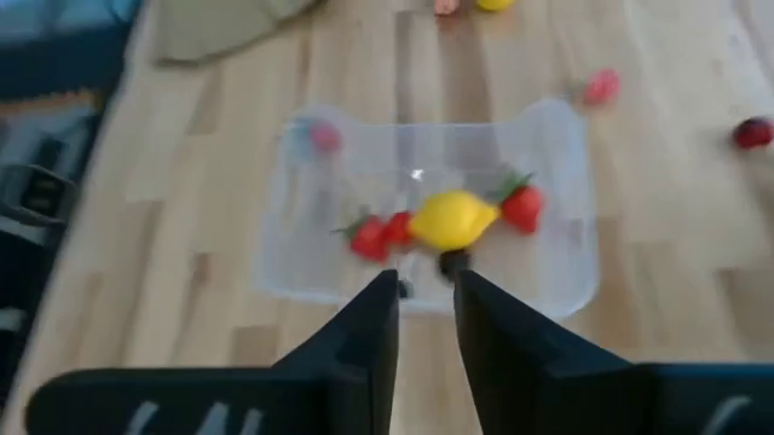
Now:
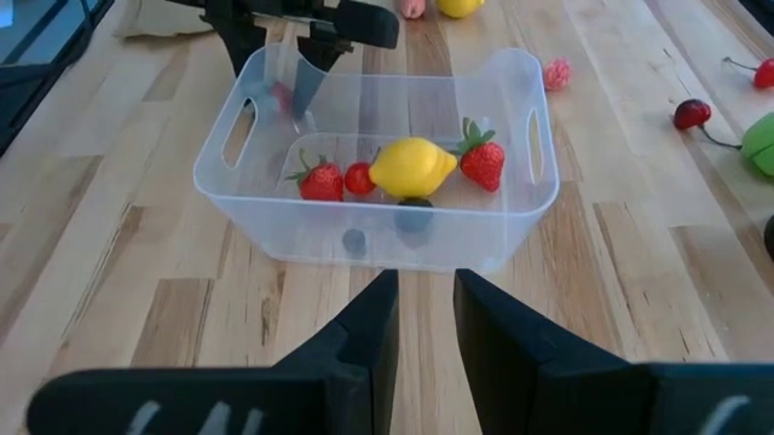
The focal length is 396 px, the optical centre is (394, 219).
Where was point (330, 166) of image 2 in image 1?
[374, 219]
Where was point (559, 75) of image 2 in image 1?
[605, 89]
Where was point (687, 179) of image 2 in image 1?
[739, 212]
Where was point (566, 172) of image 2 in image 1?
[608, 204]
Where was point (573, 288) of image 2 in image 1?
[608, 337]
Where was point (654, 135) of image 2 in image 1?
[709, 157]
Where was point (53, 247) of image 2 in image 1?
[139, 295]
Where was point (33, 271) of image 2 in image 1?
[128, 319]
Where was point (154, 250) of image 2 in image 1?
[223, 299]
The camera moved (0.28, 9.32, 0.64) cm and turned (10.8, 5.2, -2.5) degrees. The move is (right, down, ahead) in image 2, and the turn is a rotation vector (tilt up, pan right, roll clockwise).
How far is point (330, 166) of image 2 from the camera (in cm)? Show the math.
In image 1: (374, 219)
Lens distortion: small
Without the rotation = (374, 219) rotated by (-10.8, -5.2, 2.5) degrees = (335, 293)
Disparity in y = 293 - 166 = 127 px
Pixels from centre = 293 - 219 = 74 px
Depth = (focal length * move down - pixels from centre * move ahead) / disparity = (396 * 9.32 - 74 * 0.64) / 127 = (3690.72 - 47.36) / 127 = 3643.36 / 127 = 28.7 cm
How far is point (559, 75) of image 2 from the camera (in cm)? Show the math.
In image 1: (605, 89)
Lens distortion: small
Without the rotation = (605, 89) rotated by (-10.8, -5.2, 2.5) degrees = (557, 179)
Disparity in y = 179 - 75 = 104 px
Pixels from centre = 179 - 219 = -40 px
Depth = (focal length * move down - pixels from centre * move ahead) / disparity = (396 * 9.32 - (-40) * 0.64) / 104 = (3690.72 - (-25.6)) / 104 = 3716.32 / 104 = 35.7 cm
